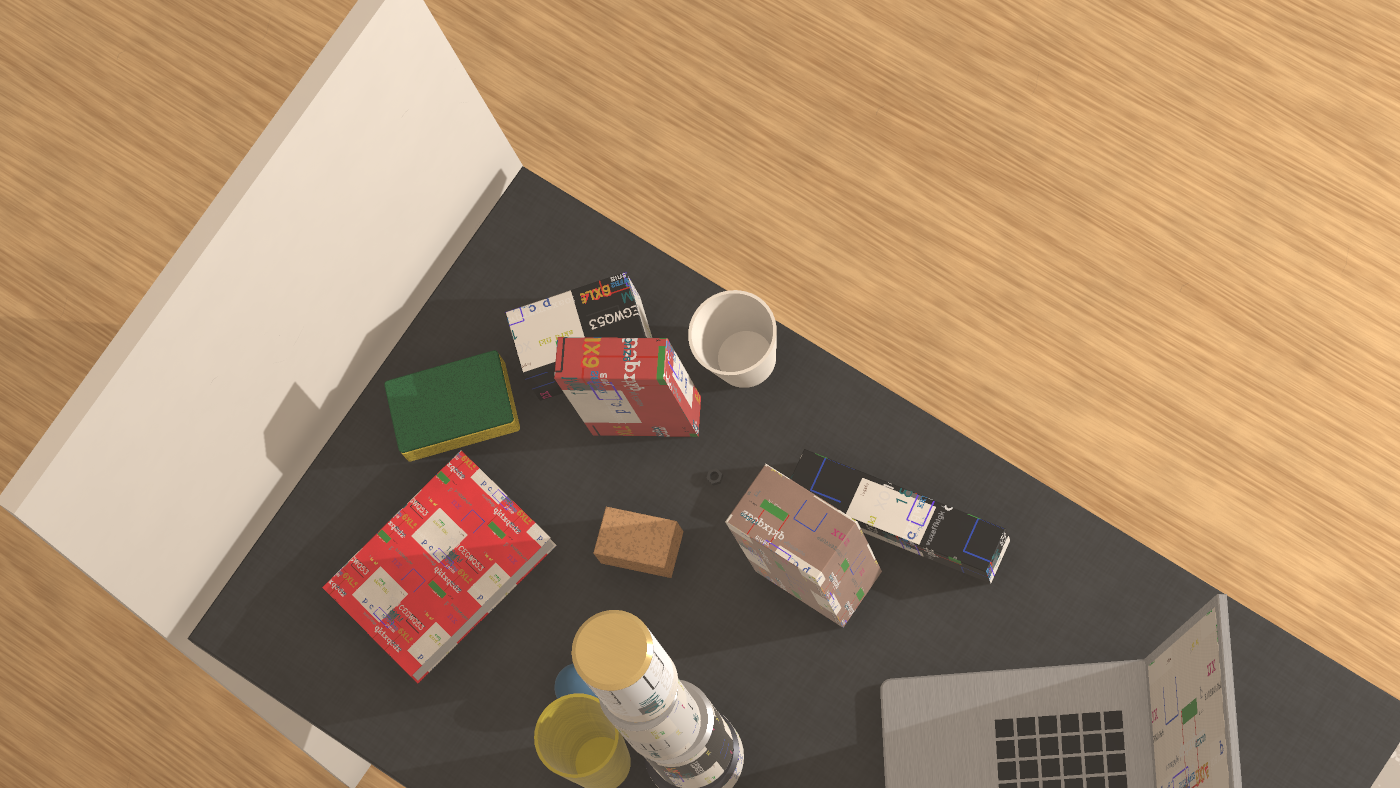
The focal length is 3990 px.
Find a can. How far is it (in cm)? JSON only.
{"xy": [625, 666], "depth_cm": 316.4}
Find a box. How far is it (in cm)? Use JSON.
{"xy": [628, 386], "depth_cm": 348.8}
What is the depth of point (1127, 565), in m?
3.52
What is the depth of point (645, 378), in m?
3.46
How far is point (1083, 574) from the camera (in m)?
3.52
